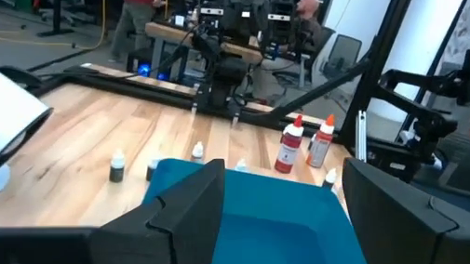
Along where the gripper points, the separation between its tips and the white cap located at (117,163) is 11.4 inches.
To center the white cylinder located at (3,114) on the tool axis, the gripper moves 11.0 inches to the left and 1.8 inches down.
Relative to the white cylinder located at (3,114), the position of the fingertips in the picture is lower.
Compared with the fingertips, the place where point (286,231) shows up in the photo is lower.
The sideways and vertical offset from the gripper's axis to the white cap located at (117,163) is 8.5 inches to the left and 5.9 inches down.
